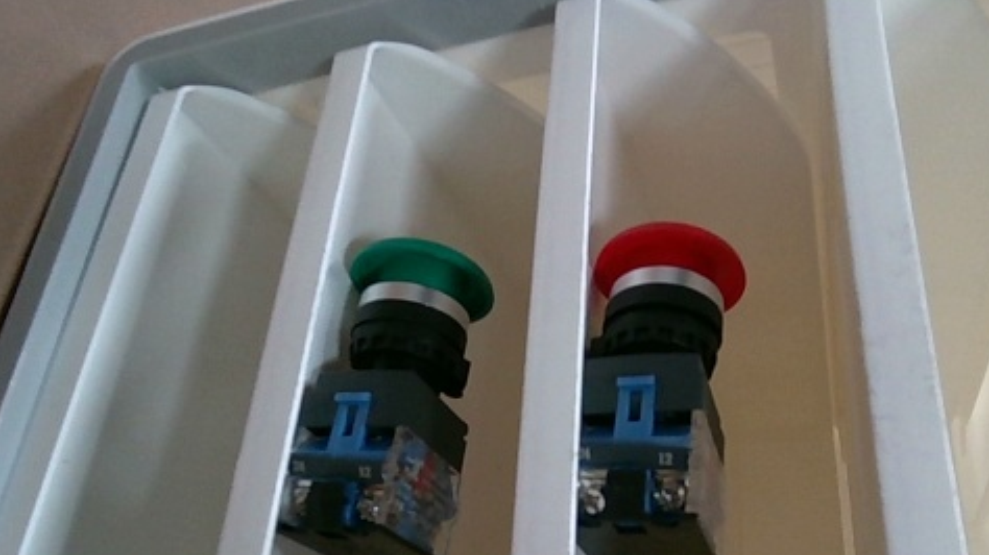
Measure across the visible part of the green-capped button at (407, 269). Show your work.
Real span ≈ 3.5 cm
Edge pixels: (356, 256), (494, 291)
Span in pixels = sqrt((494 - 356)^2 + (291 - 256)^2) = 142 px
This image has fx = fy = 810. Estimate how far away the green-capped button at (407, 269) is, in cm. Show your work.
Depth = focal length * real span / span in pixels = 810 * 3.5 / 142 = 20.0 cm
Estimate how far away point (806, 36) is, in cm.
21.8
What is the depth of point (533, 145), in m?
0.240
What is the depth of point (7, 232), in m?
0.211
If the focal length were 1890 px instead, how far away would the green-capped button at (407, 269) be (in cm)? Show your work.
Depth = focal length * real span / span in pixels = 1890 * 3.5 / 142 = 46.6 cm
